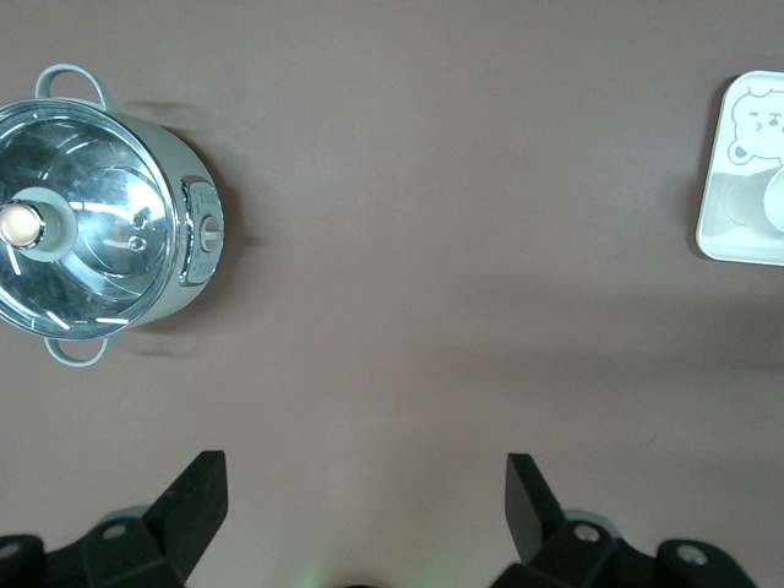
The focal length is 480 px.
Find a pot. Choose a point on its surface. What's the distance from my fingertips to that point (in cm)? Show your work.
Where the fingertips would meet: pixel (366, 478), depth ≈ 16.4 cm
Pot: pixel (113, 214), depth ≈ 56.2 cm
Ahead = object depth − fingertip depth = 56.2 − 16.4 = 39.8 cm
Right of the fingertips ≈ -32.7 cm
Down from the fingertips ≈ -16.3 cm
Straight-line distance = √(ahead² + right² + down²) = √(39.8² + (-32.7)² + (-16.3)²) = 54.0 cm
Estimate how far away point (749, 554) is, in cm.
66.2
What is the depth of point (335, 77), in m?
0.573
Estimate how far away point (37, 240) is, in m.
0.425
